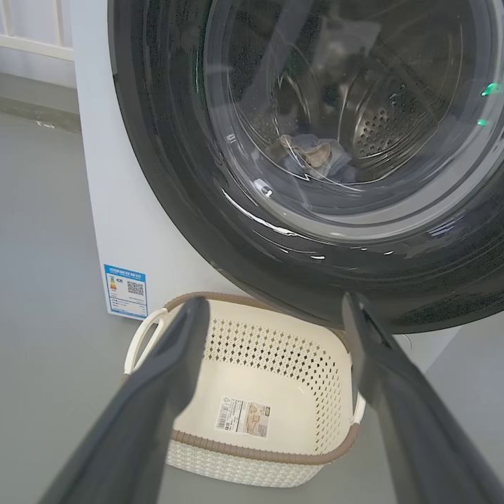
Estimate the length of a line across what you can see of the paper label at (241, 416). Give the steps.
Actual size ≈ 7.3 cm
Edge pixels: (219, 412), (268, 422)
Size in the image = √((268 - 219)² + (422 - 412)²) = 50 px
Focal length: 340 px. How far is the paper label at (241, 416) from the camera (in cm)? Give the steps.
Distance from the camera = focal length × actual size / size in the image = 340 × 7.3 / 50 = 49.6 cm
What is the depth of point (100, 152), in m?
0.417
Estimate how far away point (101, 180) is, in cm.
43.6
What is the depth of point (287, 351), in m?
0.554
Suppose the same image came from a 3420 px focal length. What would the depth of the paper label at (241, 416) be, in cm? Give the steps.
Distance from the camera = focal length × actual size / size in the image = 3420 × 7.3 / 50 = 499.3 cm
